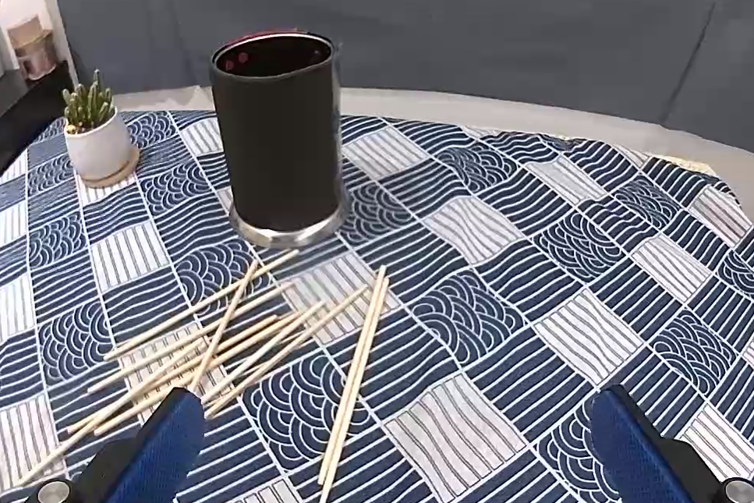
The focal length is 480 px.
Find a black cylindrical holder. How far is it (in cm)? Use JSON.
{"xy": [277, 92], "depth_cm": 33.1}
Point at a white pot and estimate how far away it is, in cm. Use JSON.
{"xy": [100, 152], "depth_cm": 45.8}
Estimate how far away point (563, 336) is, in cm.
36.8
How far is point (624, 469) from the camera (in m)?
0.09
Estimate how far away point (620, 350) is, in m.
0.36
